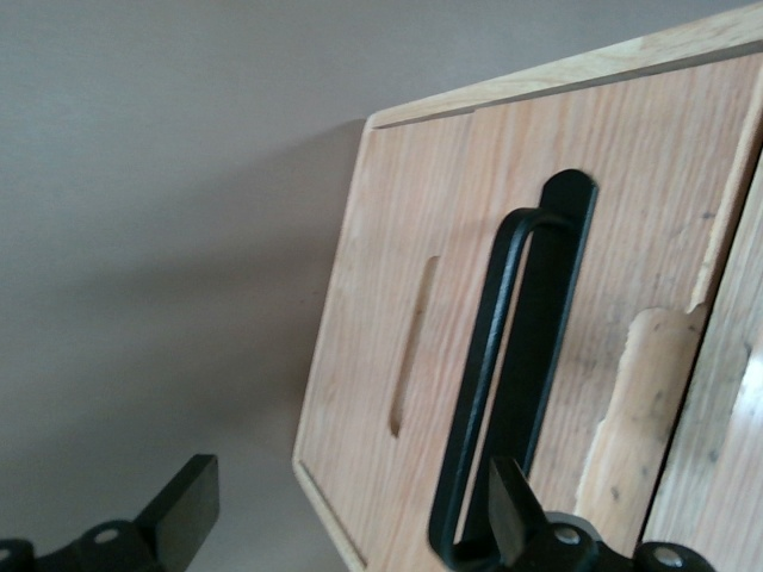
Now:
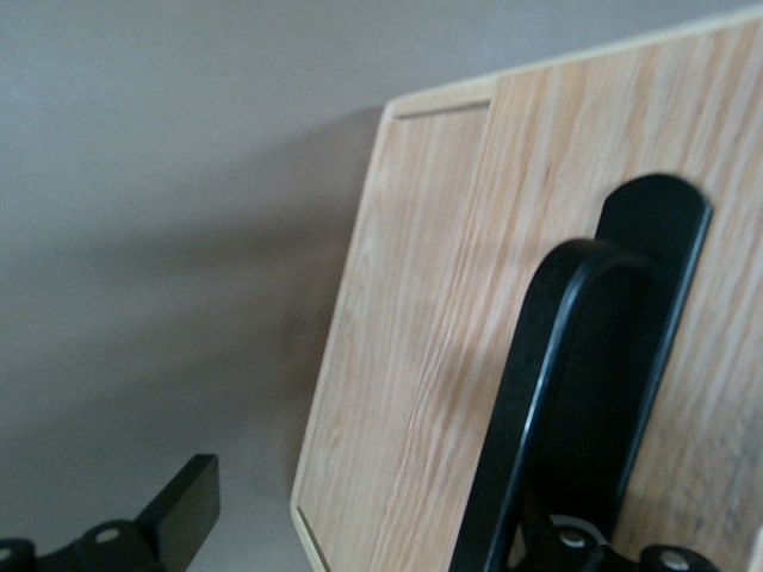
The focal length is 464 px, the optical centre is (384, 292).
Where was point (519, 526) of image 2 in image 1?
on the gripper
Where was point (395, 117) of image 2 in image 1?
[374, 127]
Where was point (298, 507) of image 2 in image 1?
[300, 460]
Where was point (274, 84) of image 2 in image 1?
[276, 102]
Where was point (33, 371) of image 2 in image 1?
[83, 337]
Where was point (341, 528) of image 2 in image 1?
[337, 465]
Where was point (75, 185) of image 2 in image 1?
[119, 185]
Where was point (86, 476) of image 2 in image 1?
[123, 428]
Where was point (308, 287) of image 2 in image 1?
[305, 271]
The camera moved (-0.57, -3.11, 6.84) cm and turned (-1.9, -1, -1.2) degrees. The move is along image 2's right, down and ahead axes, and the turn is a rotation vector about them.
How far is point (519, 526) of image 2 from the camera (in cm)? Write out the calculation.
In image 1: it moves with the camera, so can't triangulate
Estimated depth ~ 11.5 cm
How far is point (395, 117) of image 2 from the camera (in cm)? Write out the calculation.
In image 1: (374, 127)
Lens distortion: small
With the camera's turn undone = (374, 127) rotated by (1.9, 1, 1.2) degrees = (386, 109)
Disparity in x = 386 - 395 = -9 px, too small to triangulate
Estimated depth ~ 32.1 cm
